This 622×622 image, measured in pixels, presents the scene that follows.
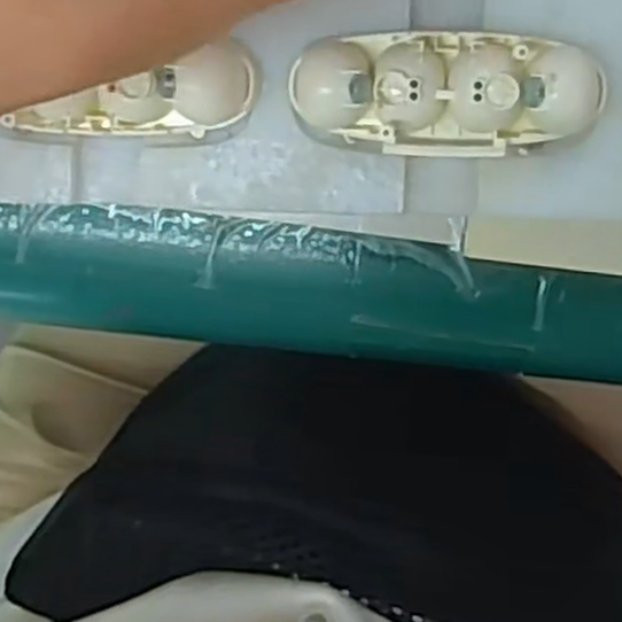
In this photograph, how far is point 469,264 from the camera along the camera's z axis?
21.8 cm

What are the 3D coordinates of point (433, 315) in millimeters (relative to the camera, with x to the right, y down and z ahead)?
(30, 0, 225)

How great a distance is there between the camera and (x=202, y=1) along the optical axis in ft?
0.398

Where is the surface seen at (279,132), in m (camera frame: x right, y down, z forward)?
(-0.007, -0.039, 0.196)

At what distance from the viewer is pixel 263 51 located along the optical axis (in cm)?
19.2

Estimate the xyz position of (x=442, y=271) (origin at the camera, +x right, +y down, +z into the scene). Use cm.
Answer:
(3.2, -1.0, 22.0)

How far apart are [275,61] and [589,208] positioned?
0.243 ft

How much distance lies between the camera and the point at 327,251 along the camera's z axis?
8.76 inches

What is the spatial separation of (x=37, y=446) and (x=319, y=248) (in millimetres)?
228

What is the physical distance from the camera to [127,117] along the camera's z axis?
191 mm

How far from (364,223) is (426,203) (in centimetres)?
2.5

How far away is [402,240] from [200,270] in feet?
0.164

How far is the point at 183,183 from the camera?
0.663ft

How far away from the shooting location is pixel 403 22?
0.620 feet

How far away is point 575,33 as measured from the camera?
185 millimetres

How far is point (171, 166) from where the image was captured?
202 millimetres
